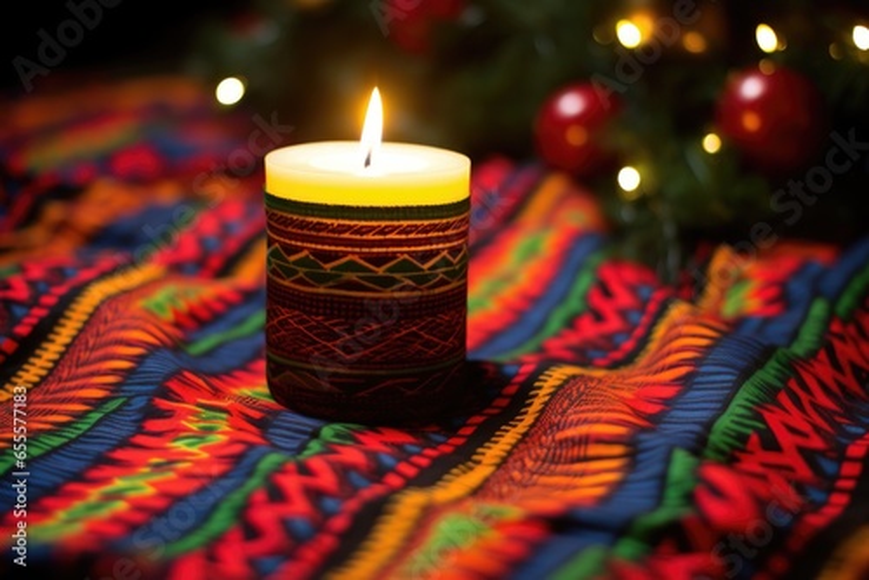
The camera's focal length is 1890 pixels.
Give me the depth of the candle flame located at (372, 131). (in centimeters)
75.8 centimeters.
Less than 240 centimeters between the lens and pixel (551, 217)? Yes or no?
Yes.
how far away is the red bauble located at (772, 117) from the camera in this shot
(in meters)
0.915 meters.
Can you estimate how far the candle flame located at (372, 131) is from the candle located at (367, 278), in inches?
2.6 inches.
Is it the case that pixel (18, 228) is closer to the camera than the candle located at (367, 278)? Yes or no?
No.
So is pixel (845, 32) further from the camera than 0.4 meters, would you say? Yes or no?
Yes.
